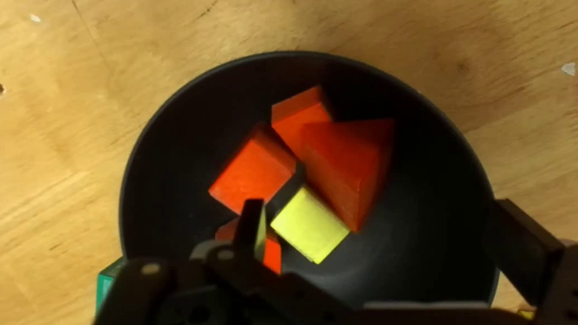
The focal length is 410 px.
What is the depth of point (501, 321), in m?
0.091
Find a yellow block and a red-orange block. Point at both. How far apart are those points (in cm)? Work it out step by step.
Yellow block: at (311, 226), depth ≈ 21.3 cm
Red-orange block: at (255, 173), depth ≈ 20.5 cm
Difference in the image plane ≈ 4.0 cm
Depth difference = 21.3 − 20.5 = 0.8 cm
Straight-line distance = √(difference in the image plane² + depth difference²) = √(4.0² + 0.8²) = 4.1 cm
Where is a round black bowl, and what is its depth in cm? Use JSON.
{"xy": [438, 160], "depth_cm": 19.3}
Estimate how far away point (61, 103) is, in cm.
25.9
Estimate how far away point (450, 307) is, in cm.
9.6
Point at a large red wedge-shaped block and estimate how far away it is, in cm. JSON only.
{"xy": [346, 160], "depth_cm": 19.1}
